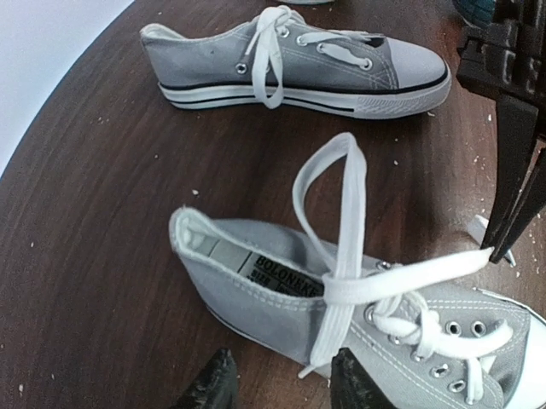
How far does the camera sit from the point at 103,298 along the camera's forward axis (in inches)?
7.15

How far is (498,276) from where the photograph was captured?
165 mm

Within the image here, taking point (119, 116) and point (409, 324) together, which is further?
point (119, 116)

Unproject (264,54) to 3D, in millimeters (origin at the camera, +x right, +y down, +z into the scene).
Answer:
(-11, -105, 171)

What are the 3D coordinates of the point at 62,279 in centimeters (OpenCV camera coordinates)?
(-18.2, 5.5, 18.9)

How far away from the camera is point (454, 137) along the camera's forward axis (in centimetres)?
20.9

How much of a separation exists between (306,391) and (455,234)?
0.482 feet

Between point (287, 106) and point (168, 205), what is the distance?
4.95 inches

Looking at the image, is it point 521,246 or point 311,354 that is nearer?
point 311,354

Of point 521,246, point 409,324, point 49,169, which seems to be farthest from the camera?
point 49,169

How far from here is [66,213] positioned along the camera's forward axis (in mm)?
211

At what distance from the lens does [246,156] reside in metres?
0.21

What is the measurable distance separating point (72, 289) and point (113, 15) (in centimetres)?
42.6

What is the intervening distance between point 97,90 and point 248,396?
0.34m

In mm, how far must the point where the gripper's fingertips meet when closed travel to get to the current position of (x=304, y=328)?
27

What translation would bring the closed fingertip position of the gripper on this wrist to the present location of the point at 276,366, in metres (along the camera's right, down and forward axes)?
(-0.003, 0.042, 0.067)

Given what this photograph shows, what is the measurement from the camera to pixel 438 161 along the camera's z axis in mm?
202

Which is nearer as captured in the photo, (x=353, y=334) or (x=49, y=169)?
(x=353, y=334)

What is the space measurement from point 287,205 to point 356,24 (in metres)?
0.24

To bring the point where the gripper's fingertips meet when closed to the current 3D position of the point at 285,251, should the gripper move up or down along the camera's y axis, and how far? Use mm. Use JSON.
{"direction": "up", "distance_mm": 35}

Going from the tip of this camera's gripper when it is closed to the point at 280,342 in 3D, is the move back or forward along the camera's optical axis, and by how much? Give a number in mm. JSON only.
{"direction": "forward", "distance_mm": 35}

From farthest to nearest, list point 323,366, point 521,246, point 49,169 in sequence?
point 49,169 > point 521,246 > point 323,366

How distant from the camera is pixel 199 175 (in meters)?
0.21

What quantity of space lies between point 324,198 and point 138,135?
0.17 metres

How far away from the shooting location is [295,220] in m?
0.19

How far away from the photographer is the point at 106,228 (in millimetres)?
202

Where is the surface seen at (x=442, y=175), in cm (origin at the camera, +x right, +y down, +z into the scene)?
(12.5, -2.9, 19.7)
